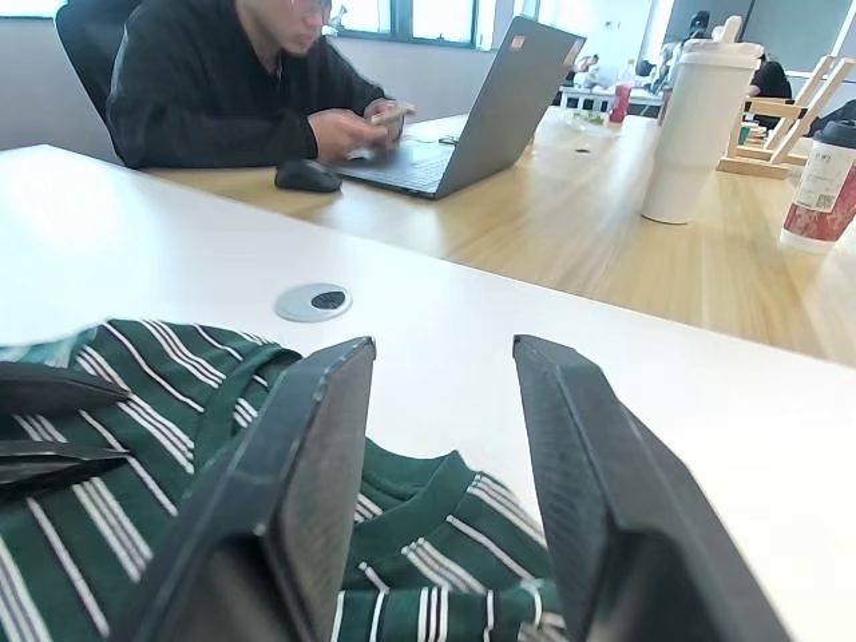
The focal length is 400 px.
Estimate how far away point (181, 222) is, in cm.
48.6
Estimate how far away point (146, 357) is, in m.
0.242
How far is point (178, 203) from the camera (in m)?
0.530
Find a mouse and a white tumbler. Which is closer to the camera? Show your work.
Mouse: at (304, 174), depth ~ 58.3 cm
White tumbler: at (714, 67), depth ~ 42.6 cm
Depths: 42.6 < 58.3
Answer: white tumbler
